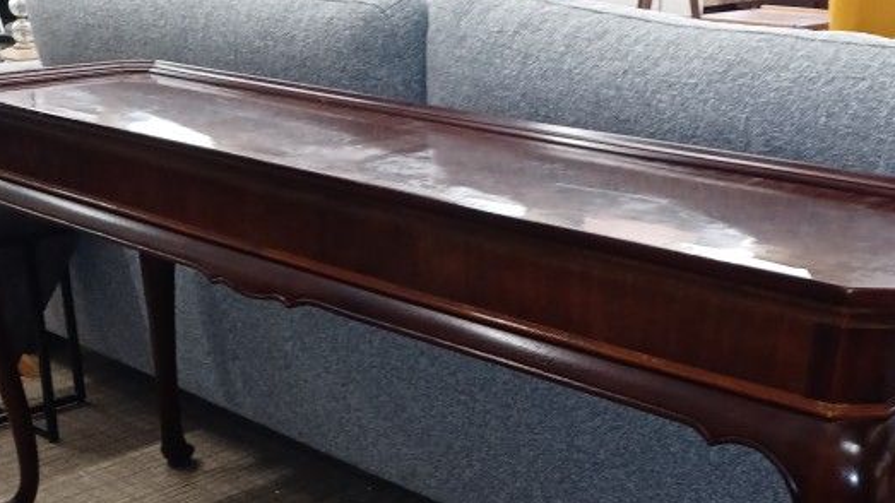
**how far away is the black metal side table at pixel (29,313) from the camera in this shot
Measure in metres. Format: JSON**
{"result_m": 3.29}

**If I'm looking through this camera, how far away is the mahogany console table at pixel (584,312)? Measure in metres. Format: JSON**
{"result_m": 2.05}

